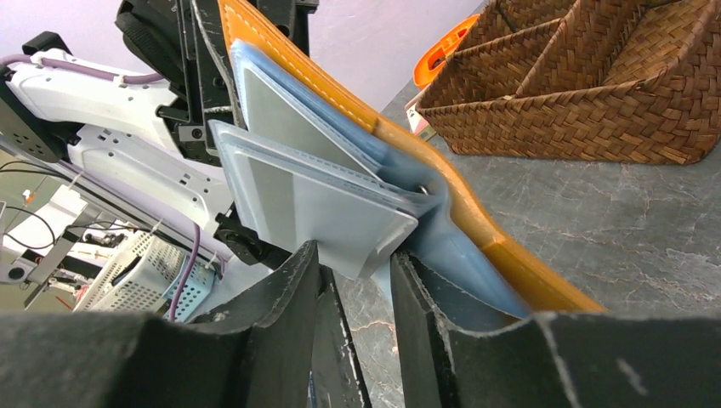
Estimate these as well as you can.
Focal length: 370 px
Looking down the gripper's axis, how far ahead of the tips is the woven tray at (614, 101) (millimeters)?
Roughly 123 millimeters.
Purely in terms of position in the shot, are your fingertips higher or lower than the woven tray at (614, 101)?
Lower.
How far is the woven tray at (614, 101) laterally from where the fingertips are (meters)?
0.170 meters to the right.
